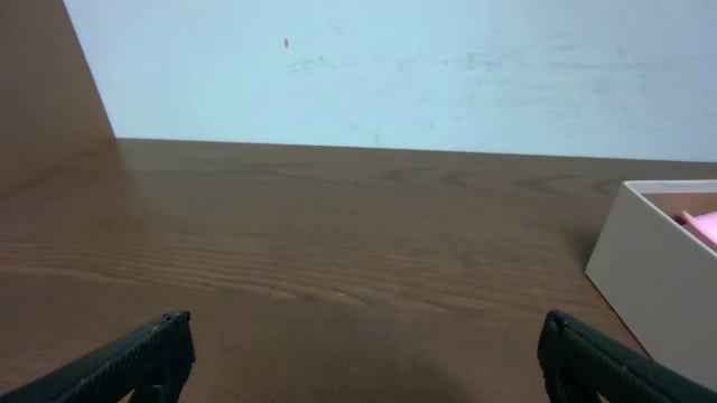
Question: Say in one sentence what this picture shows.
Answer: A mostly bare brown wooden surface is seen between two black gripper fingers, with part of a white box on the right.

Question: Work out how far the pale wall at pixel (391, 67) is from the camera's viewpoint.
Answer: 53.8 centimeters.

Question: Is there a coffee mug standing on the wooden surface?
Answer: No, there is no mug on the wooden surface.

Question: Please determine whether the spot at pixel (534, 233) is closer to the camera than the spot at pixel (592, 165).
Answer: Yes.

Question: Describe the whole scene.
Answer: Two dark gripper fingers reach in from the bottom corners over a brown wood-grain surface that is mostly empty. On the right is part of an open white box with something pink inside. A pale, slightly marked wall or panel fills the background, and a brown surface rises at the left.

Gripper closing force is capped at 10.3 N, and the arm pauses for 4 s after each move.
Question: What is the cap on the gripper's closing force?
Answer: 10.3 N

